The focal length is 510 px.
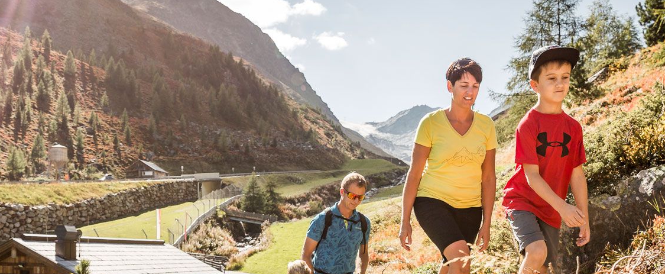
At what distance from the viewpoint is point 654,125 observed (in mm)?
6511

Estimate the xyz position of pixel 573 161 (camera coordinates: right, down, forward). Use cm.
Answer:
(160, 17, 343)

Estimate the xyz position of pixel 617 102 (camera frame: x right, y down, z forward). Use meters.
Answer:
(6.77, -0.80, 12.32)

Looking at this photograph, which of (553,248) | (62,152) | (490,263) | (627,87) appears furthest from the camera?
(62,152)

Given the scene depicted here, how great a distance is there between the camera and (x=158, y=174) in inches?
2687

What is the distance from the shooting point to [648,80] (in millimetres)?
14111

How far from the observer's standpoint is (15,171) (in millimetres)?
53427

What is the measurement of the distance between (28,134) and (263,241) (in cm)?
4604

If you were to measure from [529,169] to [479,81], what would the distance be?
2.84 feet

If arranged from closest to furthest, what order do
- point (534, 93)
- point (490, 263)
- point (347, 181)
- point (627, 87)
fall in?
point (347, 181) → point (490, 263) → point (627, 87) → point (534, 93)

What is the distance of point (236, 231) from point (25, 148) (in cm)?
3731

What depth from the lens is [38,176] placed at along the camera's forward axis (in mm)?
57183

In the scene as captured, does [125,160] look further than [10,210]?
Yes

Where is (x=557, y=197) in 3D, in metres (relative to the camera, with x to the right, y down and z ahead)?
(1.31, 0.36, 2.99)

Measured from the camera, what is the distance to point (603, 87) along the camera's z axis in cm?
1964

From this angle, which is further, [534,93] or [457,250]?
[534,93]

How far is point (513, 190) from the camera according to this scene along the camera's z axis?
340 centimetres

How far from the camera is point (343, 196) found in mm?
4671

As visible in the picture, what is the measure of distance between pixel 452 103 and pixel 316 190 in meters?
57.1

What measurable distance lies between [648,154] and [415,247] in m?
7.97

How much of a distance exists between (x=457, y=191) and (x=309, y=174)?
2896 inches

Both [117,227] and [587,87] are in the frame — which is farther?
[117,227]

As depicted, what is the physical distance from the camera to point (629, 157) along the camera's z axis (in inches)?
243
